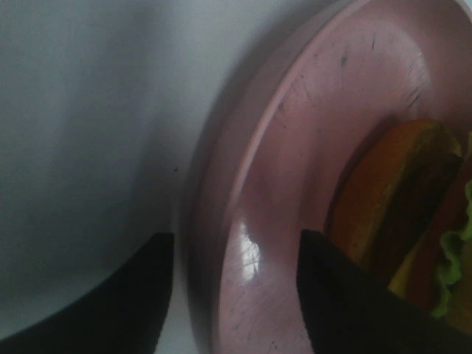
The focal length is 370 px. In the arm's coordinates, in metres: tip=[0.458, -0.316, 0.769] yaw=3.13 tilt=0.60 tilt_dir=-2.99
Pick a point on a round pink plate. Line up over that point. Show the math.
Round pink plate: at (251, 185)
Spot straight below the gripper: (222, 247)
Offset right in the picture ≈ 0.011 m
Offset up in the picture ≈ 0.020 m
Picture right, in the arm's axes = (cos(yaw), sin(yaw)) = (cos(3.13), sin(3.13)) = (-1.000, 0.012)
Picture up, in the arm's axes = (-sin(yaw), cos(yaw)) = (-0.012, -1.000)
Move = offset right · picture right + offset up · picture up = 0.011 · (-1.000, 0.012) + 0.020 · (-0.012, -1.000) = (-0.011, -0.020) m
Goal = tip + move = (0.458, -0.316) + (-0.011, -0.020) = (0.447, -0.336) m
Distance to move = √((-0.011)² + (-0.020)²) = 0.023 m
Lined up before moving (within 0.02 m)? 0.023 ≥ 0.02, so no
